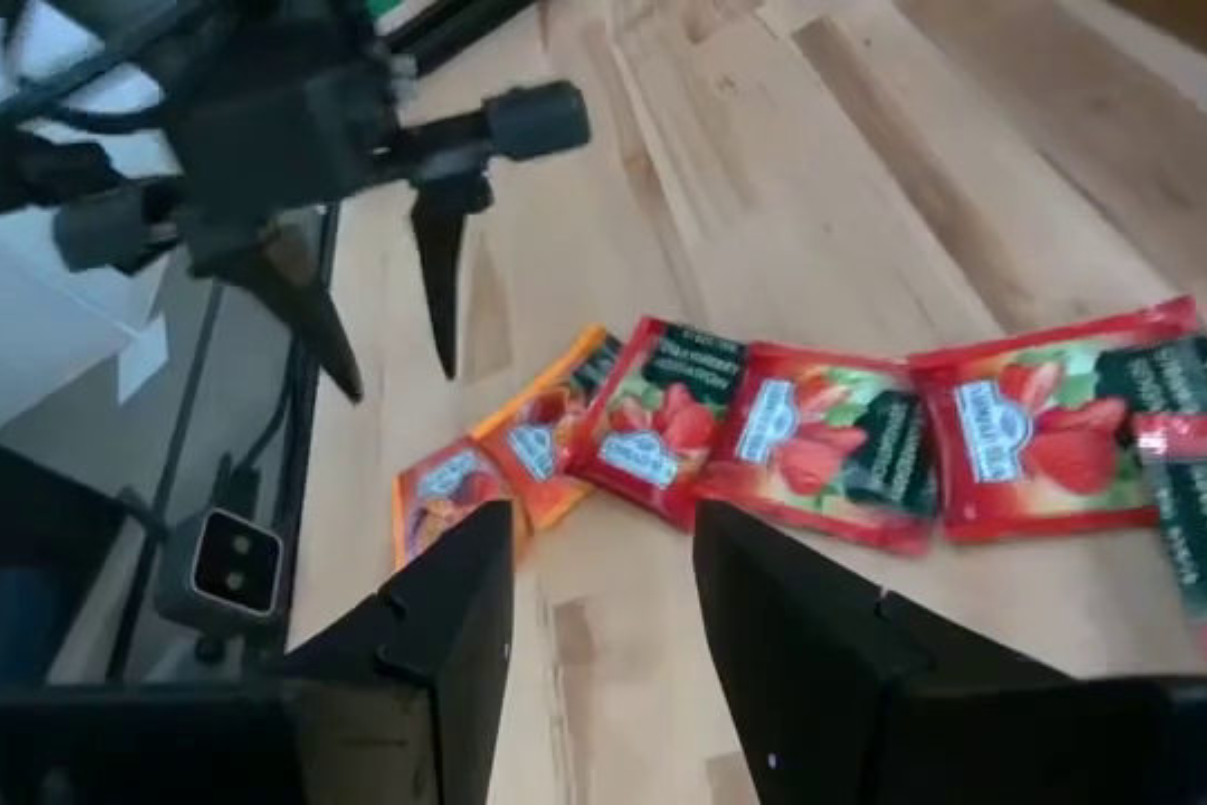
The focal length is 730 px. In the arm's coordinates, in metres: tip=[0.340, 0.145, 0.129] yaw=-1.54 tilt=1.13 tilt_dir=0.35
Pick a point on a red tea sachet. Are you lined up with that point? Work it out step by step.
Red tea sachet: at (1192, 446)
Spot straight below the gripper: (854, 726)
Error right in the picture ≈ 0.100 m
Error up in the picture ≈ 0.055 m
Picture right, in the arm's axes = (cos(yaw), sin(yaw)) = (cos(-1.54), sin(-1.54)) = (0.031, -1.000)
Picture up, in the arm's axes = (-sin(yaw), cos(yaw)) = (1.000, 0.031)
Move = error right × picture right + error up × picture up = 0.100 × (0.031, -1.000) + 0.055 × (1.000, 0.031) = (0.058, -0.098) m
Target = tip + move = (0.340, 0.145) + (0.058, -0.098) = (0.398, 0.047) m
Distance to move = √(0.058² + (-0.098)²) = 0.114 m
Lined up (within 0.02 m)? 0.114 ≥ 0.02, so no
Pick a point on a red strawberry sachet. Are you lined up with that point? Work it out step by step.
Red strawberry sachet: at (819, 461)
Spot straight below the gripper: (854, 726)
Error right in the picture ≈ 0.010 m (measured in the arm's xy plane; from this camera angle, the point appears left of the landing spot)
Error up in the picture ≈ 0.082 m
Picture right, in the arm's axes = (cos(yaw), sin(yaw)) = (cos(-1.54), sin(-1.54)) = (0.031, -1.000)
Picture up, in the arm's axes = (-sin(yaw), cos(yaw)) = (1.000, 0.031)
Move = error right × picture right + error up × picture up = 0.010 × (0.031, -1.000) + 0.082 × (1.000, 0.031) = (0.082, -0.007) m
Target = tip + move = (0.340, 0.145) + (0.082, -0.007) = (0.422, 0.138) m
Distance to move = √(0.082² + (-0.007)²) = 0.082 m
Lined up (within 0.02 m)? 0.082 ≥ 0.02, so no
